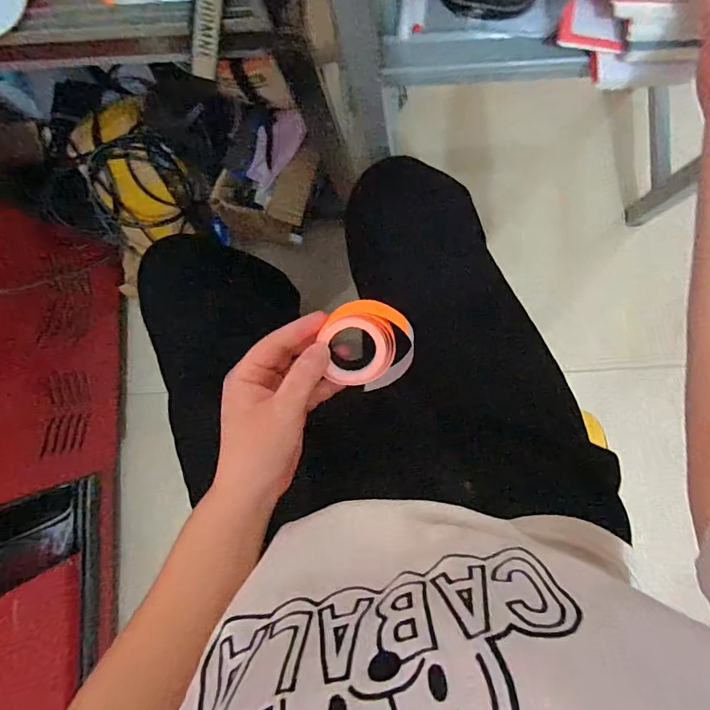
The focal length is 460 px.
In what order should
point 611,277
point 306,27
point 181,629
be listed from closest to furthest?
1. point 181,629
2. point 306,27
3. point 611,277

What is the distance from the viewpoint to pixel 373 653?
8.52 inches

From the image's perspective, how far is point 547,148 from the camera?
0.928 metres

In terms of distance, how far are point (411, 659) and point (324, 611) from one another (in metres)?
0.064

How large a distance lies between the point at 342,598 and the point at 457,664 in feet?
0.271

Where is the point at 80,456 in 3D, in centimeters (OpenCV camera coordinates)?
(-54.4, 19.8, 95.2)

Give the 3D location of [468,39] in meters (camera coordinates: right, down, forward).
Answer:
(0.113, -0.311, 0.429)

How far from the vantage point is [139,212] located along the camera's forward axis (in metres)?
0.819

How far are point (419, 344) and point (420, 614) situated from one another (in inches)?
12.17

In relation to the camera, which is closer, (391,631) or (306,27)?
(391,631)

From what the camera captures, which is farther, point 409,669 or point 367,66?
point 367,66

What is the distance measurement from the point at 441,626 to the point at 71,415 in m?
0.923

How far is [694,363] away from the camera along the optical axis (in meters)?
0.305

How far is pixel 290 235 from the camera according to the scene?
85.8 cm

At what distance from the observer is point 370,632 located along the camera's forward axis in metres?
0.227

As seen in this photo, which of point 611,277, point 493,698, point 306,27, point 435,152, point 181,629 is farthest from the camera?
point 435,152

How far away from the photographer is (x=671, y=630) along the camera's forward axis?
0.687ft

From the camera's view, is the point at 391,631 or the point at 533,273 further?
the point at 533,273

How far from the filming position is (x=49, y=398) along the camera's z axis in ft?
2.860

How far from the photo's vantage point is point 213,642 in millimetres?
272

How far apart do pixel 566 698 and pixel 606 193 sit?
0.985 metres

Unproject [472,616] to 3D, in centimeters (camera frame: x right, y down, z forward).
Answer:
(5.5, 12.1, 21.6)

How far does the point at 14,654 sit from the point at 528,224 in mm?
1201
